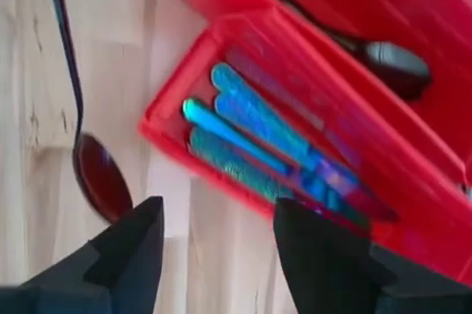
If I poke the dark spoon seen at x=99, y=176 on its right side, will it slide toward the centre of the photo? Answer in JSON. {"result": "no"}
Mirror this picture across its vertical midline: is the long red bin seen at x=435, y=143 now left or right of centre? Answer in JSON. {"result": "left"}
